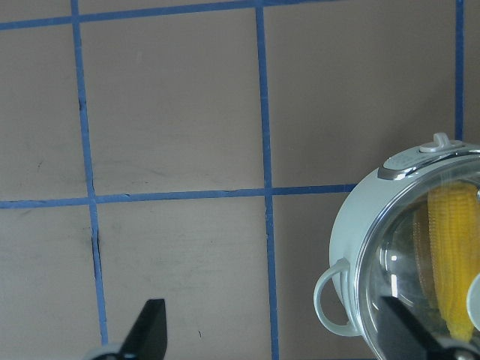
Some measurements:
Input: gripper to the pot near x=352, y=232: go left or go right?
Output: right
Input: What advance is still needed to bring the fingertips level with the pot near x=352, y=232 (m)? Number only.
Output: 0.187
